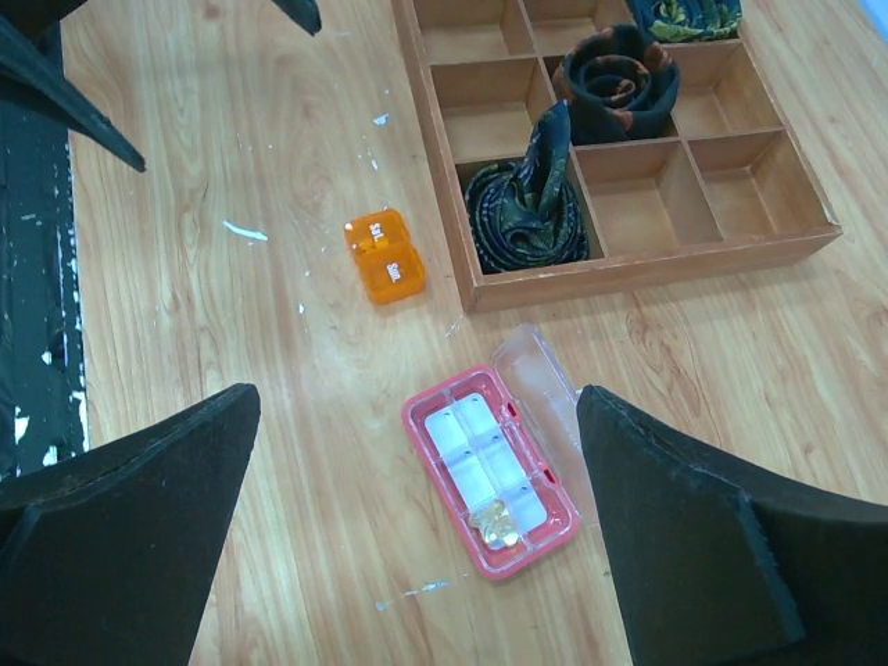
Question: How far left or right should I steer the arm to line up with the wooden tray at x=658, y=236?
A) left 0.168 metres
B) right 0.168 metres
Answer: B

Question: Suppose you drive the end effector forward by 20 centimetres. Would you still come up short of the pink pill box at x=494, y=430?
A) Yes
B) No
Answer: B

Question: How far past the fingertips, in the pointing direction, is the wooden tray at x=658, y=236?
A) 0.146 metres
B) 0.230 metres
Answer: B

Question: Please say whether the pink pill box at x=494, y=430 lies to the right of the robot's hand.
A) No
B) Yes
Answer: B

